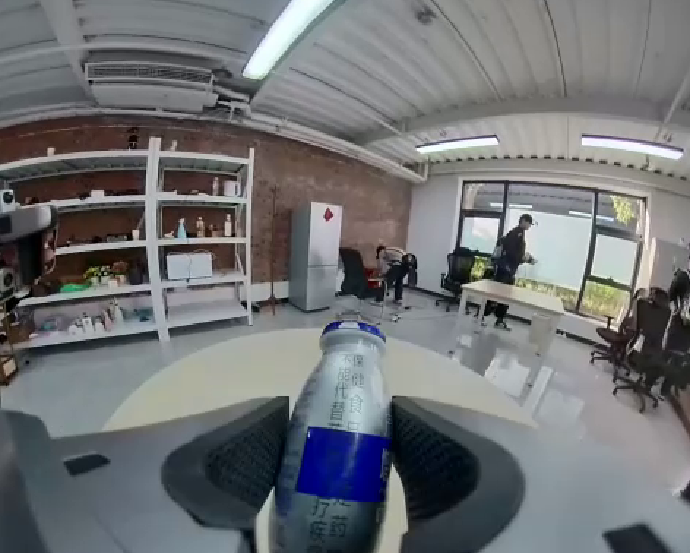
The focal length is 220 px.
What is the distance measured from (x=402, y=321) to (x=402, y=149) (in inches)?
135.78

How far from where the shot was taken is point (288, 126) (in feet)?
9.255

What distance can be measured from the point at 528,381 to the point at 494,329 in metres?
1.522

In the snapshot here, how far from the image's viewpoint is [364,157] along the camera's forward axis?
13.029ft

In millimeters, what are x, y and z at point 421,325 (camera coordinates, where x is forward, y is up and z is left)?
(3338, -763, -1210)

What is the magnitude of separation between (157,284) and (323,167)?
320.5 cm

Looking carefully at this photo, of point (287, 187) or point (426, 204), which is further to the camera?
point (426, 204)

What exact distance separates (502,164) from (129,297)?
668.7 cm

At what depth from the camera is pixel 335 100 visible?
2.722 meters

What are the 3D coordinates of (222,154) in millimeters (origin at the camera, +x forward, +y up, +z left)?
(2693, 1757, 1711)

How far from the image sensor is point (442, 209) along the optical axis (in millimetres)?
5046

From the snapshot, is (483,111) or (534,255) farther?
(534,255)

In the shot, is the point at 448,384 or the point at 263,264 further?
the point at 263,264

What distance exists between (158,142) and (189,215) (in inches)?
40.72

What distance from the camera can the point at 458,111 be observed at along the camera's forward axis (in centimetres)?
249.2

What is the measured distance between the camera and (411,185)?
5.488 metres

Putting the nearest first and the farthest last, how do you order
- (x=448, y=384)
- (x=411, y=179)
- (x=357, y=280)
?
(x=448, y=384)
(x=357, y=280)
(x=411, y=179)

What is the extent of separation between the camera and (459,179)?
4631mm

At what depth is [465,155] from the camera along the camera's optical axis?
13.551ft

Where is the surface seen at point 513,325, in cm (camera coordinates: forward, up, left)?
(358.7, -89.3, -320.9)

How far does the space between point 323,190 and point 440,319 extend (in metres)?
3.087

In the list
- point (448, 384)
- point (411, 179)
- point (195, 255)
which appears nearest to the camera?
point (448, 384)

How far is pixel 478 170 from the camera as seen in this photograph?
4.196m
